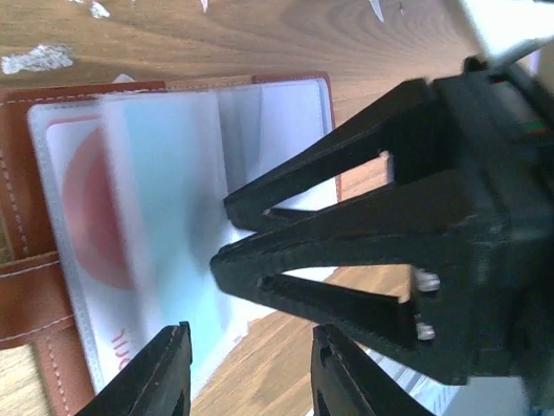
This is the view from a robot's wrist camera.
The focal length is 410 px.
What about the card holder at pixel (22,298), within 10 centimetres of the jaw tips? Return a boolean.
True
